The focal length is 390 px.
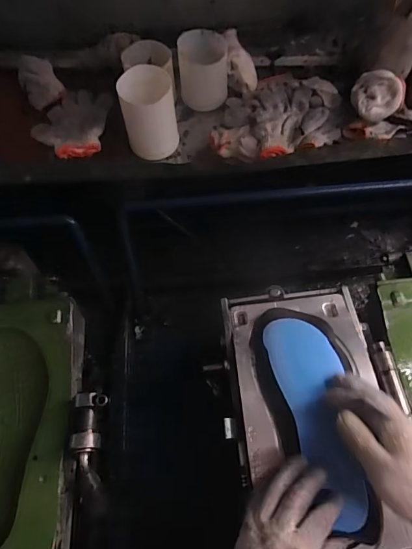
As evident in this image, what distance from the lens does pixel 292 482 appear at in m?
0.39

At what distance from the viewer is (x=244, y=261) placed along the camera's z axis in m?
0.79

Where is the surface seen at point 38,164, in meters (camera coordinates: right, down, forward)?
(-0.282, -0.186, 0.653)

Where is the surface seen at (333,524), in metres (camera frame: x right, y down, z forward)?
(0.124, 0.245, 0.378)

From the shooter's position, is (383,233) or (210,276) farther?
(383,233)

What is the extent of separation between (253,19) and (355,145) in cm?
43.7

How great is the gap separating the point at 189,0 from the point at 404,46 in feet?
1.47

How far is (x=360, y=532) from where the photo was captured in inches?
15.43

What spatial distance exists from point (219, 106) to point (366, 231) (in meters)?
1.11

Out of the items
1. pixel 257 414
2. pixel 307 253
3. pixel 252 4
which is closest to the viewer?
pixel 257 414

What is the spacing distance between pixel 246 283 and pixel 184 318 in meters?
0.14

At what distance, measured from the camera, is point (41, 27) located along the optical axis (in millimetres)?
846

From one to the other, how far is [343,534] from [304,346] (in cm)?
19.8

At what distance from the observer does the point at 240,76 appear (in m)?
0.71

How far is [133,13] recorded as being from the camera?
2.682 feet

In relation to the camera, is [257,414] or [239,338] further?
[239,338]

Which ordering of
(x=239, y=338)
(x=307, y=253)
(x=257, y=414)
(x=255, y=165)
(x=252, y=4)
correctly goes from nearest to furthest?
(x=257, y=414)
(x=239, y=338)
(x=255, y=165)
(x=252, y=4)
(x=307, y=253)

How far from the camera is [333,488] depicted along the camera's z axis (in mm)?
395

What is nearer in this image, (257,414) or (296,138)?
(257,414)

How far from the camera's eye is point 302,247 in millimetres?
1546

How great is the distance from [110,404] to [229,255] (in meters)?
0.36

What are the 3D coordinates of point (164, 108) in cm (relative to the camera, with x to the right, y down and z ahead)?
(-6.7, -27.1, 63.1)

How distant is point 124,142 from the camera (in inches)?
27.09
